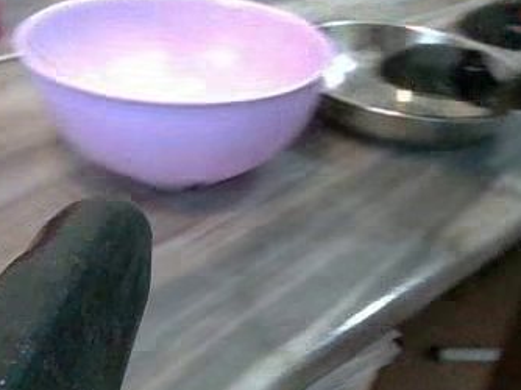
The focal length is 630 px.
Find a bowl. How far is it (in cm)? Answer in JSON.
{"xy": [173, 78], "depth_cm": 35.0}
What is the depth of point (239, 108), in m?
0.25
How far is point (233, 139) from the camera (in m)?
0.26
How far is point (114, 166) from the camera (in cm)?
27.6
